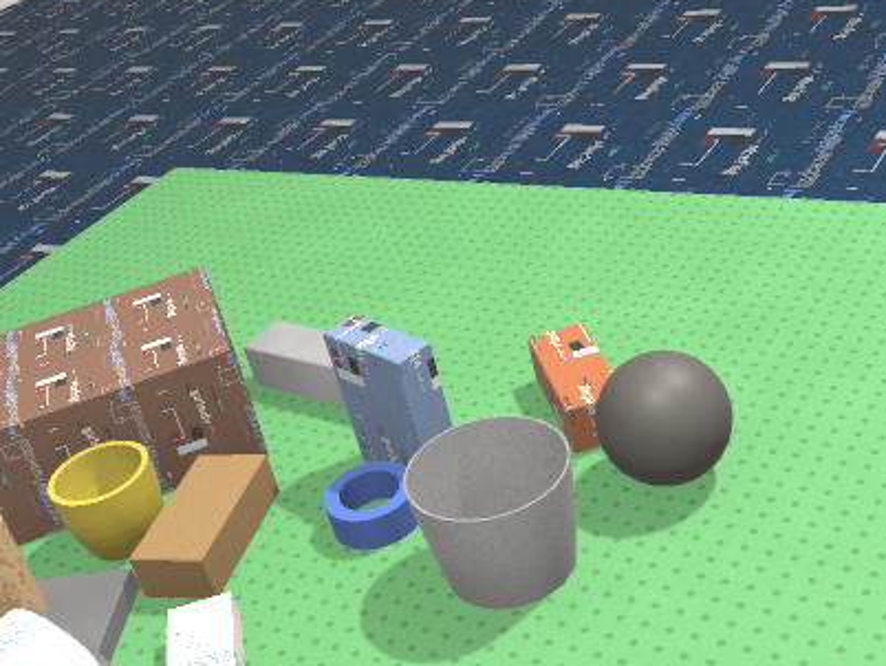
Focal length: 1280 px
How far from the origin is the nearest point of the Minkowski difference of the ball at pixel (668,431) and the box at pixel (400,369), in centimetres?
About 8 cm.

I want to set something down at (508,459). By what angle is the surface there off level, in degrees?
About 83°.

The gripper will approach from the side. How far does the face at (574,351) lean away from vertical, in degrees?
About 90°.

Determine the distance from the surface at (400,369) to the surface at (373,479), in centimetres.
About 7 cm.

